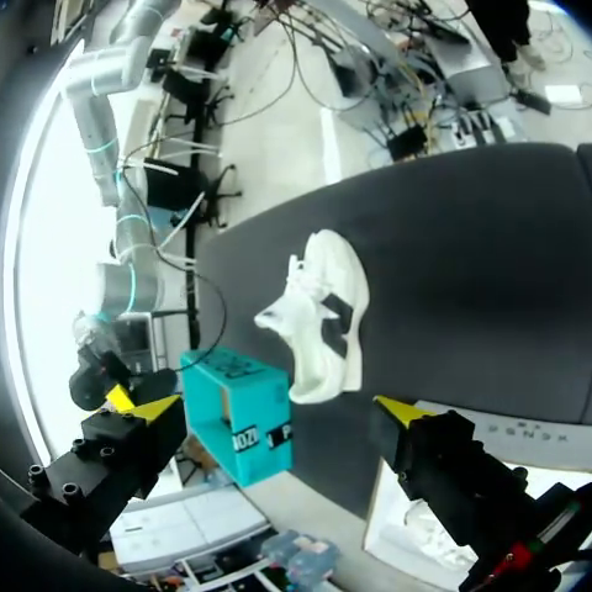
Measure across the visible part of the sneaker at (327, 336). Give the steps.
True size ≈ 25.3 cm
Opposite edges: (291, 257), (353, 390)
Size in pixels = √((353 - 291)² + (390 - 257)²) = 147 px
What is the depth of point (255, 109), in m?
2.035
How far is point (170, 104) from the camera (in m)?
2.616
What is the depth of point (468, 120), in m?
0.605
